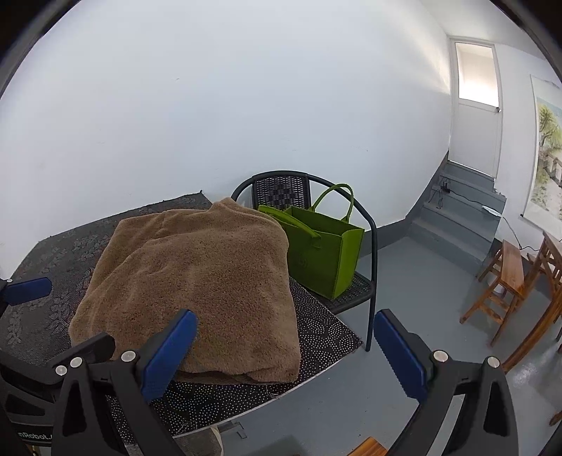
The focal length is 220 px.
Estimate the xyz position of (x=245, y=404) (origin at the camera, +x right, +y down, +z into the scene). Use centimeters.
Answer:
(-3.7, 15.0, 16.2)

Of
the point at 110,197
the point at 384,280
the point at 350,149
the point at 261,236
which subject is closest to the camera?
the point at 261,236

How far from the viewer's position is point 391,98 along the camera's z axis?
1102 millimetres

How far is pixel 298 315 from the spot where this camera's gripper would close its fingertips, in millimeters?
154

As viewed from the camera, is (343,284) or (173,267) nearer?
(173,267)

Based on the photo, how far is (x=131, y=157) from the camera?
590mm

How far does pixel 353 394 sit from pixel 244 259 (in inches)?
36.79

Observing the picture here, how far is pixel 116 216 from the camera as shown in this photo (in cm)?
59.6

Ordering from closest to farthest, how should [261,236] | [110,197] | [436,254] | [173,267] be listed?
[173,267] < [261,236] < [110,197] < [436,254]

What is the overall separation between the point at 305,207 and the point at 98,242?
2.740ft

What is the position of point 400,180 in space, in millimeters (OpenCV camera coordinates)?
(972, -550, 1557)

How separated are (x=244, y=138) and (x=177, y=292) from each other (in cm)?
79.1

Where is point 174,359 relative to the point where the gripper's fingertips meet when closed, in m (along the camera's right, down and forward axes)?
(-0.051, 0.015, -0.050)

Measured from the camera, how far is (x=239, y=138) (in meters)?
0.787

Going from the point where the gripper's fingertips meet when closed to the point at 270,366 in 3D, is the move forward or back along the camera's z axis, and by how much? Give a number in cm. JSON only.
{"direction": "forward", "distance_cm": 3.3}

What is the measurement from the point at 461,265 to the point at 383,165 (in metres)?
1.365

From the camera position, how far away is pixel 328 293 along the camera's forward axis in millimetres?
731

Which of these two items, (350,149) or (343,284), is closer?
(343,284)

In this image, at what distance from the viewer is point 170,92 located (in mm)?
552

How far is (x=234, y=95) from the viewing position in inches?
26.97

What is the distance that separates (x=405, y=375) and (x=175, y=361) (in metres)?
0.101

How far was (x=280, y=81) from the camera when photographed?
2.420ft

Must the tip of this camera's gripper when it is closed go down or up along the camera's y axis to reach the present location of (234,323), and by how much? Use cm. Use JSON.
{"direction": "down", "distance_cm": 2.6}

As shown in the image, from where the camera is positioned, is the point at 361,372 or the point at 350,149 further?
the point at 350,149

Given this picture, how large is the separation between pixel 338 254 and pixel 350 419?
731mm

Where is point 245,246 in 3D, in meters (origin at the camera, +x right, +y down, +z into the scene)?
(-0.045, 0.000, 0.250)

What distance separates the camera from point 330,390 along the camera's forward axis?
2.650ft
